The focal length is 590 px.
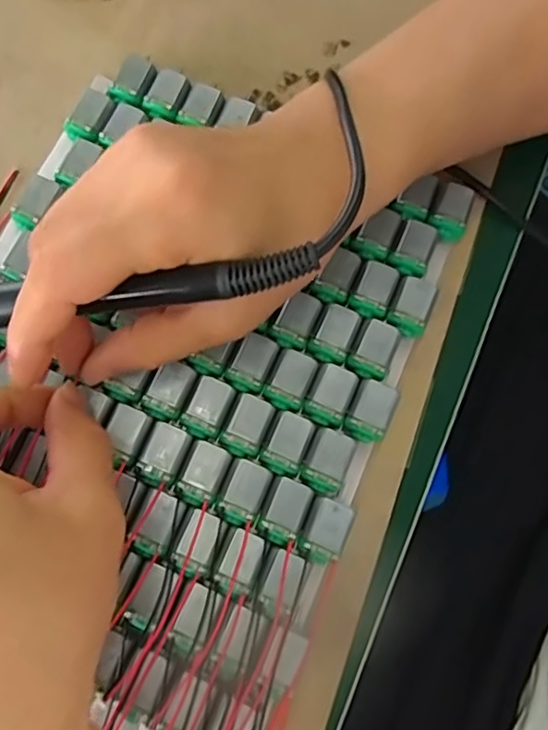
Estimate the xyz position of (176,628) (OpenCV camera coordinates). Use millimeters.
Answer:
(-40, 106, 243)

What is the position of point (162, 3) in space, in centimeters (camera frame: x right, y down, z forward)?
(-6.3, -20.5, 32.1)

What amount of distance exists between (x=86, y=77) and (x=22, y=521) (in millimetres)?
244

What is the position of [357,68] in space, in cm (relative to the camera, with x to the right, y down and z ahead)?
(3.4, -12.2, 23.9)

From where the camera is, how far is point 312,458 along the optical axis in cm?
26.4

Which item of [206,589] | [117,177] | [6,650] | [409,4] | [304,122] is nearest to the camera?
[6,650]

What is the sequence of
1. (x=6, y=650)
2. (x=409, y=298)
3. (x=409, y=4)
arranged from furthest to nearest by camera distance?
(x=409, y=4)
(x=409, y=298)
(x=6, y=650)

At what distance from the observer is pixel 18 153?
0.295 m

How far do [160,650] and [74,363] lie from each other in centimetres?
12.1

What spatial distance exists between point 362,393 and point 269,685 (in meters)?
0.125

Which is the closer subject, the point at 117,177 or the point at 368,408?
the point at 117,177

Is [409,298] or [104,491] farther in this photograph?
[409,298]

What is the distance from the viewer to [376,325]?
0.276m

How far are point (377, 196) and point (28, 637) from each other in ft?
0.630

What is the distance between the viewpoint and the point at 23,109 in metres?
0.300

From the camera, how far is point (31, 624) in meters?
0.161

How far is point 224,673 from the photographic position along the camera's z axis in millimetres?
243

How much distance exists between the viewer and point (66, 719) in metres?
0.162

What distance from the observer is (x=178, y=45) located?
31.7cm

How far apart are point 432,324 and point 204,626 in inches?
6.74

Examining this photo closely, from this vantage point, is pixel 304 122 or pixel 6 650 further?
pixel 304 122

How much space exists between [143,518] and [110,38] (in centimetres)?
25.5

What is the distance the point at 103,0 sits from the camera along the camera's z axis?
1.041 ft
